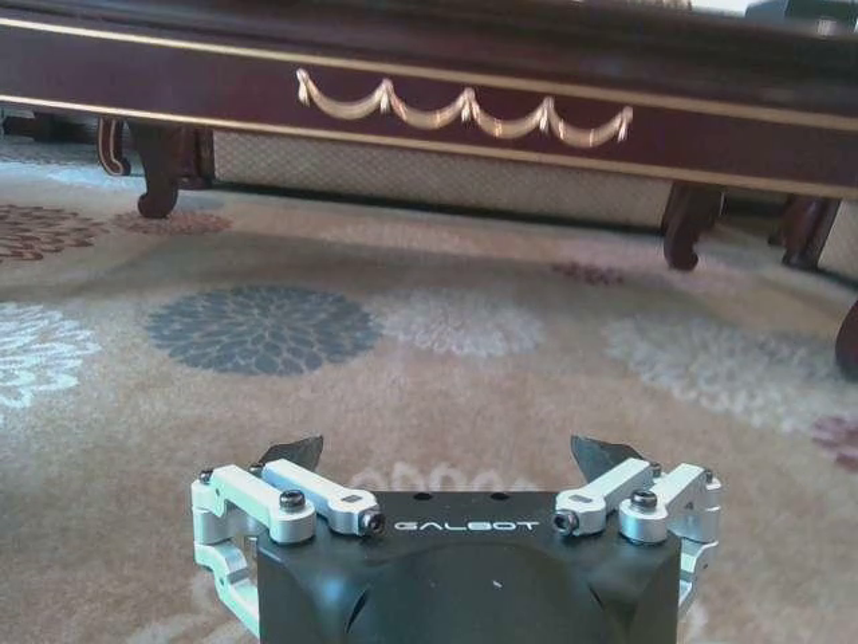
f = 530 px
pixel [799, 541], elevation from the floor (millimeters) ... 0
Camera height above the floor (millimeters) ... 359
